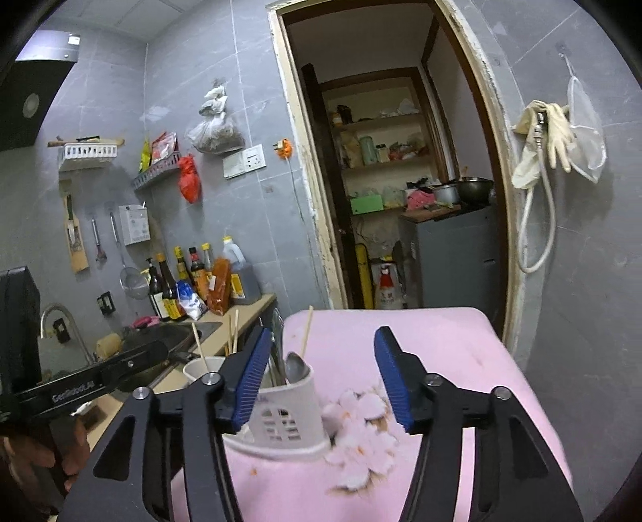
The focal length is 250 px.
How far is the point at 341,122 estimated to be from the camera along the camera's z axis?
71.27 inches

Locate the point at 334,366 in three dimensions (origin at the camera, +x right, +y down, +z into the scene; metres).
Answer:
(0.030, 0.181, 0.433)

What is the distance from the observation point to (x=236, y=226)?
0.893m

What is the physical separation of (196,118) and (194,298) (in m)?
0.738

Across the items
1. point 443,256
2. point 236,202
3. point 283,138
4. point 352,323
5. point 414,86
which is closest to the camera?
point 352,323

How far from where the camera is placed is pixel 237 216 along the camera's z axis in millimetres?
879

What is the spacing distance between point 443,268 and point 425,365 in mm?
871

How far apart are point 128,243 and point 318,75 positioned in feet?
6.463

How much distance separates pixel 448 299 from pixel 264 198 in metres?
1.011

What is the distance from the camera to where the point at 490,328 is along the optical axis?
0.410m

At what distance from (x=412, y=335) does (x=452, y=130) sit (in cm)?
167.6

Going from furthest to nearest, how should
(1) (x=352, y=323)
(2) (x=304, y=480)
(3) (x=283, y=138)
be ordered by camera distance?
(3) (x=283, y=138) > (1) (x=352, y=323) > (2) (x=304, y=480)

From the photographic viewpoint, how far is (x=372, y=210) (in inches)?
72.95

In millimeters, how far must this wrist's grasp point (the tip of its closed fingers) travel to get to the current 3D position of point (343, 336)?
413

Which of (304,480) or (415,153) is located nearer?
(304,480)

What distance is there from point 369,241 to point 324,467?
192.2 centimetres

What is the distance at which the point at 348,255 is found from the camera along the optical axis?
161.5cm

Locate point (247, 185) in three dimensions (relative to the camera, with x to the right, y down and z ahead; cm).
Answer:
(-25.8, -30.1, 83.6)

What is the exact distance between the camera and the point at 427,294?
1.167m

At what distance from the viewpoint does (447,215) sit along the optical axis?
3.471ft

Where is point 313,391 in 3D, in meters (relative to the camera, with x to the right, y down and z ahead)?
(-0.006, 0.137, 0.252)

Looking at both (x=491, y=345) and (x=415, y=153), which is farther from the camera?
(x=415, y=153)

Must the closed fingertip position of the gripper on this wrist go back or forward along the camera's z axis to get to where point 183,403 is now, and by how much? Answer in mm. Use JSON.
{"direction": "back", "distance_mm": 62}

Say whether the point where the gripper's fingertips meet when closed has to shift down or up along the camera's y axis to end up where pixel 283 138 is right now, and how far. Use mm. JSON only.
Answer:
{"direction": "up", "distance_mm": 482}

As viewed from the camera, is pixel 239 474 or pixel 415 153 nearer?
pixel 239 474

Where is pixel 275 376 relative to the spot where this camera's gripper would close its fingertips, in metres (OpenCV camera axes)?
(-0.055, 0.099, 0.158)

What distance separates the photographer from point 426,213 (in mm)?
1170
